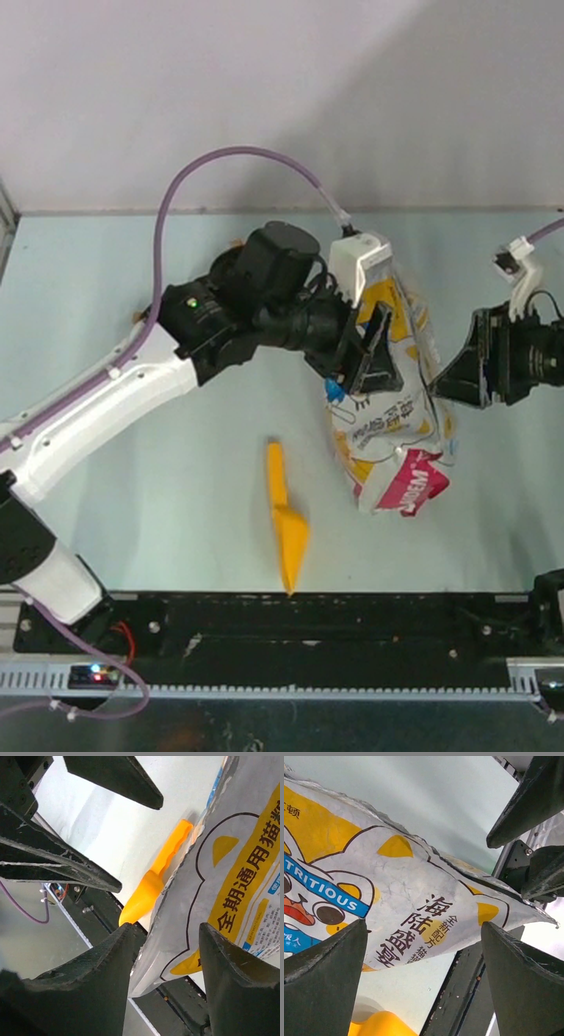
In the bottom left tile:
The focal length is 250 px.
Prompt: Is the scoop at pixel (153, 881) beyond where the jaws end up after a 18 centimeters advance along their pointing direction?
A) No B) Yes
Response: B

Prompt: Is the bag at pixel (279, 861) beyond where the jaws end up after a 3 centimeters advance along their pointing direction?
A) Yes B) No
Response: A

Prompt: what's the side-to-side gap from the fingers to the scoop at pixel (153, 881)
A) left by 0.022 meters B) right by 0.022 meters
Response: A

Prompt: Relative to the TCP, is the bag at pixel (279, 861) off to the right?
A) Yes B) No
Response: A

